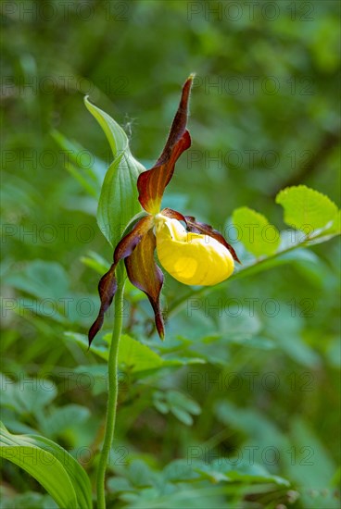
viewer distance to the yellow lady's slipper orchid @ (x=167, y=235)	306 mm
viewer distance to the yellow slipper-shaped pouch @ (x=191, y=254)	297 mm
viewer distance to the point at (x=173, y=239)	304 mm
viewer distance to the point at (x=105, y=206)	294 mm
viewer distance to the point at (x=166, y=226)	308 mm
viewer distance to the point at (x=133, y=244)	300 mm
